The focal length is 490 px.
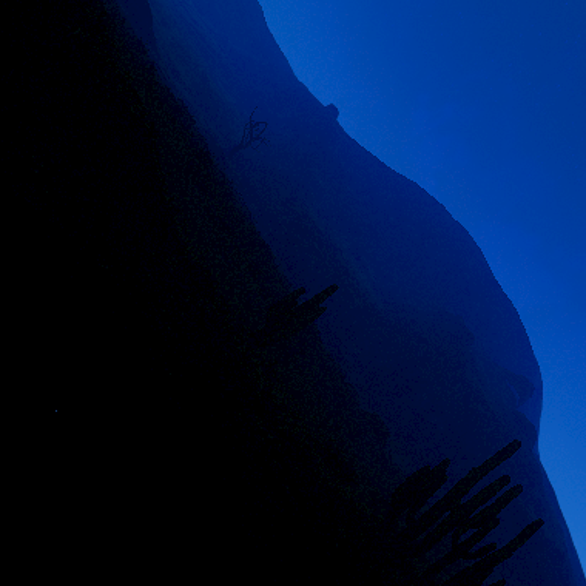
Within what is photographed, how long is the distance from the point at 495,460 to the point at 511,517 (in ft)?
107

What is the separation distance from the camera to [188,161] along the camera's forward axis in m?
23.7

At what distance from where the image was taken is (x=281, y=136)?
7890 cm

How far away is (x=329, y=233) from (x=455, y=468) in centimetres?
3324

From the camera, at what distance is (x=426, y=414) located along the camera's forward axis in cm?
4842

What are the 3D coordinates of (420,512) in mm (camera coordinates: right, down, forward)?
(7788, 13406, 28609)

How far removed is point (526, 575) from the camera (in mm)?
38964

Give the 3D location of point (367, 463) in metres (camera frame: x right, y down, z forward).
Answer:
(4.45, 10.09, 28.05)

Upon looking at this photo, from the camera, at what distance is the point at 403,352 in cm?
5510

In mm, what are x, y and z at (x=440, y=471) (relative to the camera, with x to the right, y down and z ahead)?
(4973, 6011, 15950)

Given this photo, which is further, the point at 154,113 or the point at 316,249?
the point at 316,249

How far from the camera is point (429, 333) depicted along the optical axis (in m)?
61.2

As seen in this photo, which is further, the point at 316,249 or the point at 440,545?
the point at 316,249

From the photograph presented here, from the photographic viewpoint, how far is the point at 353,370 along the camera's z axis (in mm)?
46730

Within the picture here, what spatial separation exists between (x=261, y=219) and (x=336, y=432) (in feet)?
113

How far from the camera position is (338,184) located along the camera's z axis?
262 ft

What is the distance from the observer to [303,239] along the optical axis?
5654 cm

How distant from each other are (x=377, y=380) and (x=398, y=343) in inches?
361

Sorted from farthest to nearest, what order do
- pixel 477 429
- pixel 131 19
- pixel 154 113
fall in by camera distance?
pixel 477 429 > pixel 131 19 > pixel 154 113

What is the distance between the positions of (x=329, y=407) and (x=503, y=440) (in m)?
35.2

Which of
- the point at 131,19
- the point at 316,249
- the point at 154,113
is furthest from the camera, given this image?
the point at 316,249

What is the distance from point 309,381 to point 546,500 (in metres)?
44.6

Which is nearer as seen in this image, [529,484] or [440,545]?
[440,545]
